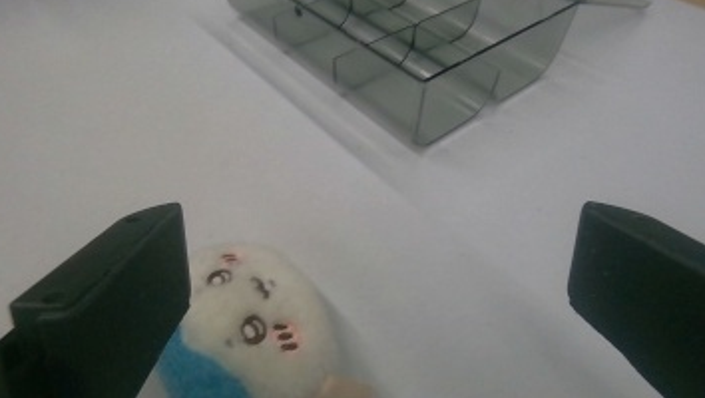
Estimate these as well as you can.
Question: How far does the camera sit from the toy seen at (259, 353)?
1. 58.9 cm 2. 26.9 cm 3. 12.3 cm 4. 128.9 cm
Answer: 3

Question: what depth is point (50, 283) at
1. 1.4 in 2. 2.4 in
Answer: 2

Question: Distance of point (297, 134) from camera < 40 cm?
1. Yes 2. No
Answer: 1

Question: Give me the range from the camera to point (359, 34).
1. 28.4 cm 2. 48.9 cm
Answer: 1

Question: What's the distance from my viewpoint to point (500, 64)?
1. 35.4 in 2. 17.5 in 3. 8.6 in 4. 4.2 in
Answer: 3

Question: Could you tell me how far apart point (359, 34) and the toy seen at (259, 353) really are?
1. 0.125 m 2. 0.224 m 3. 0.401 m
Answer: 2

